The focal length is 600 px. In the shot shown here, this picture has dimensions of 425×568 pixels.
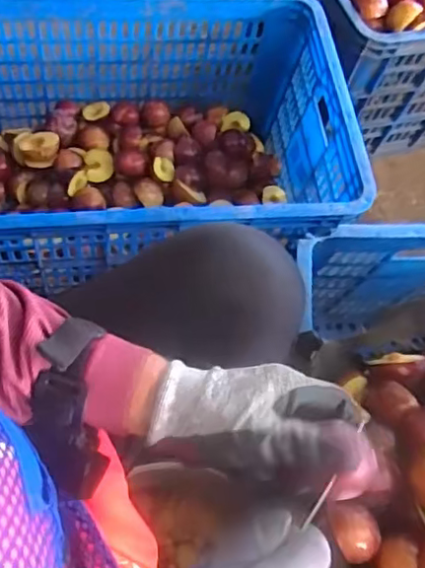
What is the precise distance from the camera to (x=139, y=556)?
1.572 feet

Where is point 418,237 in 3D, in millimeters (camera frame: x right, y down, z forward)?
(233, -58, 702)

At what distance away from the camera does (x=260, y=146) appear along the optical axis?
1.000 m

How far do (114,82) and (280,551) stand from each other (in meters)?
0.774

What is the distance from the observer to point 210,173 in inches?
38.08

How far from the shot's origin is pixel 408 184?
1268 mm

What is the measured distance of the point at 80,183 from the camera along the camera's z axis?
0.908m

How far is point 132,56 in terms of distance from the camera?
875 mm

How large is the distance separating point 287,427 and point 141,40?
672 millimetres

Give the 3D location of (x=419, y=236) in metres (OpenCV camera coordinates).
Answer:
(0.234, -0.059, 0.701)

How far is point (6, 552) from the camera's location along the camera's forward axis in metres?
0.273

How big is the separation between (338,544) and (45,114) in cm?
76.6

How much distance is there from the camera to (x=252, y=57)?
885mm

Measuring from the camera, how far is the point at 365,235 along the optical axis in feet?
2.241

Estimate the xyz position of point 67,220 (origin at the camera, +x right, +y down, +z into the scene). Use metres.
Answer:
(-0.158, -0.071, 0.631)

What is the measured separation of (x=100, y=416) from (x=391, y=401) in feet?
0.974
